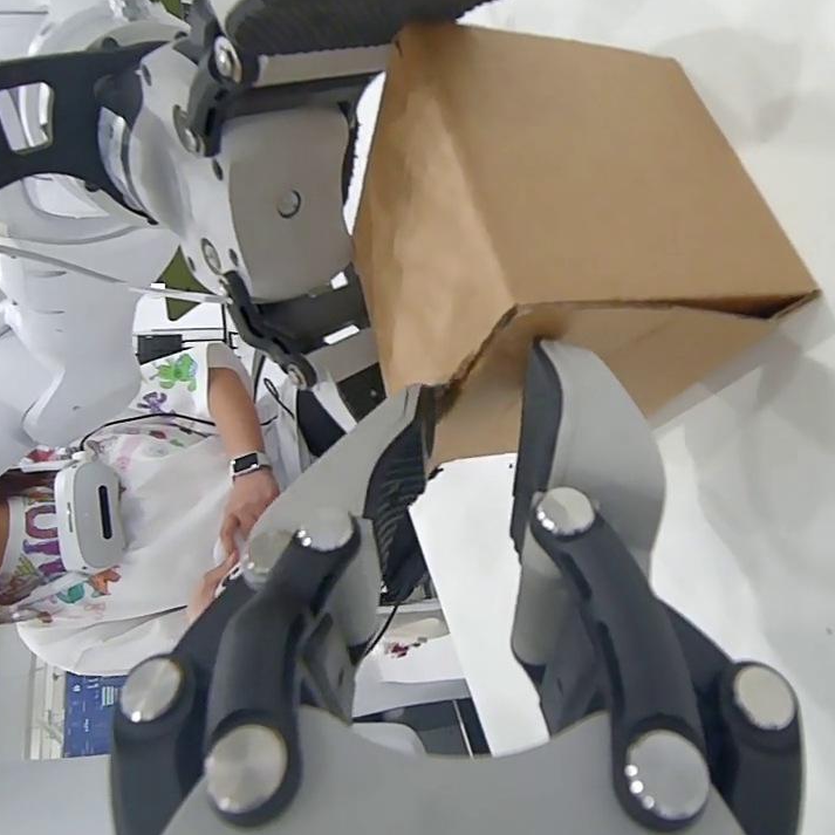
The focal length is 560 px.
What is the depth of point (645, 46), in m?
0.169
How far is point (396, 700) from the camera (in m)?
0.555
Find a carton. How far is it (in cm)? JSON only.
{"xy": [547, 186], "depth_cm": 11.7}
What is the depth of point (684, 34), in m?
0.155
